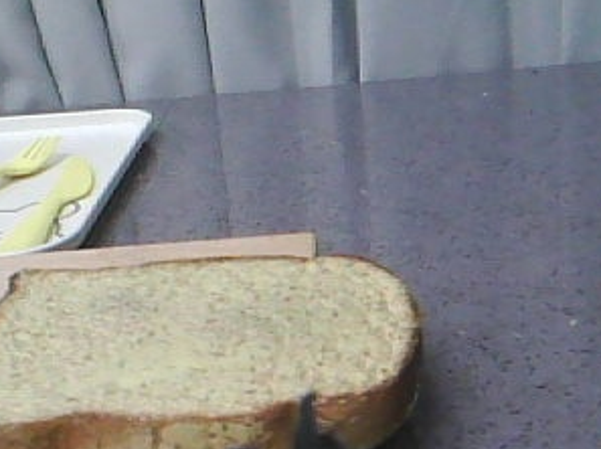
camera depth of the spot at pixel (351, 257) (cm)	35.0
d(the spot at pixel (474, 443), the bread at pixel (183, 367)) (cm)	9.0
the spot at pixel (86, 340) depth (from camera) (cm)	30.9
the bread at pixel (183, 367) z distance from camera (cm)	28.8
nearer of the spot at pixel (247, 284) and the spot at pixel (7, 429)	spot at pixel (7, 429)
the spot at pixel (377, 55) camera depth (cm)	76.4
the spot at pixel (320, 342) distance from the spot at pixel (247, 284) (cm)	5.4
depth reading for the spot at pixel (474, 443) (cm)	29.8
